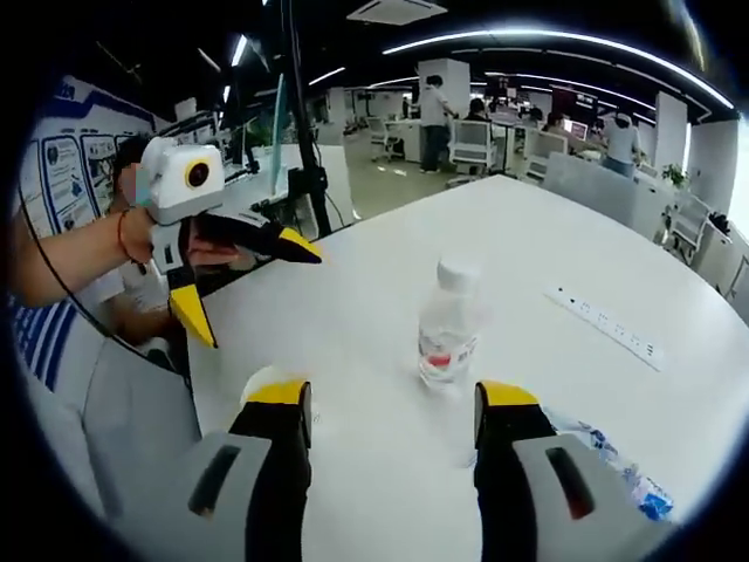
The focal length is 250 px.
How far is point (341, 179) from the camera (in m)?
1.957
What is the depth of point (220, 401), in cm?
25.2
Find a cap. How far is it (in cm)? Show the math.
Pixel: (457, 272)
Endpoints: (438, 275), (479, 275)
Span in the image = 479 - 438 = 41 px
Actual span ≈ 3.0 cm
Distance from the camera = focal length * actual span / span in the image = 250 * 3.0 / 41 = 18.3 cm
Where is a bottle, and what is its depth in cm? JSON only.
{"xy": [451, 315], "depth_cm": 18.6}
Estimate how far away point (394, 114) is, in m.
4.558
